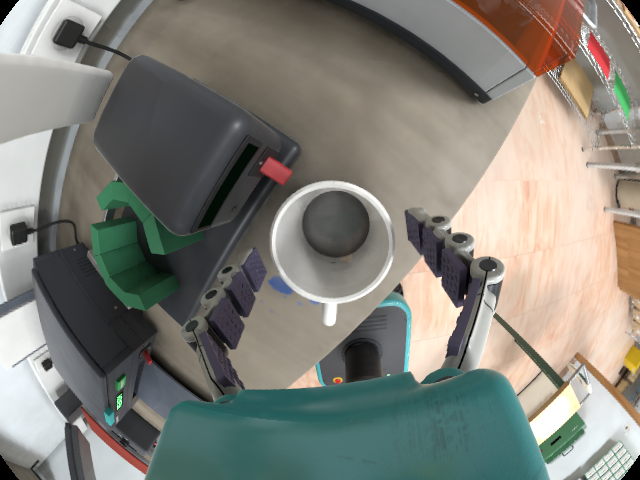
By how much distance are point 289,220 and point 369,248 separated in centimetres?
7.5

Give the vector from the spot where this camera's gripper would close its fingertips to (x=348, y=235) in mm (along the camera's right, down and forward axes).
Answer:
(21, -10, 82)

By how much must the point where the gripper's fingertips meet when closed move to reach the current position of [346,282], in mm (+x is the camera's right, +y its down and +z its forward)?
(12, 27, 23)

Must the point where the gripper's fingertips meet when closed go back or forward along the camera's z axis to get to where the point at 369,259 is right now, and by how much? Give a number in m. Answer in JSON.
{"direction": "forward", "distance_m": 0.033}

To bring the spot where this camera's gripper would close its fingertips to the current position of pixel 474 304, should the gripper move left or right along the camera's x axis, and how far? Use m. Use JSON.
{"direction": "right", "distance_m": 0.043}

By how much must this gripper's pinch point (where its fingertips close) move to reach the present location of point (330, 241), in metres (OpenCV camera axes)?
(0.003, -0.004, 0.085)

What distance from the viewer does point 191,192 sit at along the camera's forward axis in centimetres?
12.1

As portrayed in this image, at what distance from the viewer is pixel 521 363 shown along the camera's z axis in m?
1.206

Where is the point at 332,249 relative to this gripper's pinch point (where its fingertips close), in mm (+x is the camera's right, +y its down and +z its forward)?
(5, 5, 87)

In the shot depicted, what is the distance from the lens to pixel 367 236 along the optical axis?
230 millimetres

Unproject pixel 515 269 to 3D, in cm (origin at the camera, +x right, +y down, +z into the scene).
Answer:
(120.5, 18.2, 106.8)

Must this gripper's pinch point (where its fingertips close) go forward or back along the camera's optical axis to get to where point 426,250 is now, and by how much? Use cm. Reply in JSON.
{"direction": "back", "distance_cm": 3.4}

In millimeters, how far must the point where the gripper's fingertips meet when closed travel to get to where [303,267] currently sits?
44

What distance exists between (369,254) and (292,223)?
69mm

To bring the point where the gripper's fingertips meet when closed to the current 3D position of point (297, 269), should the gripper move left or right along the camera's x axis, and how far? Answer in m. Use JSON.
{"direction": "left", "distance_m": 0.025}

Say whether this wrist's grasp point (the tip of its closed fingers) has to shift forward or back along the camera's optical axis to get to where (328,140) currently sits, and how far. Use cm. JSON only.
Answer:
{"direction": "forward", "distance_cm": 6.9}

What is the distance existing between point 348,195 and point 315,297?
0.113 metres

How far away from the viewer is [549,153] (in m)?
0.883

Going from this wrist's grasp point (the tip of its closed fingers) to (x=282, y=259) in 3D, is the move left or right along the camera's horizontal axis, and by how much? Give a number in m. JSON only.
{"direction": "left", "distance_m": 0.033}

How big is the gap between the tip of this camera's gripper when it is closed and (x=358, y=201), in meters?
0.091
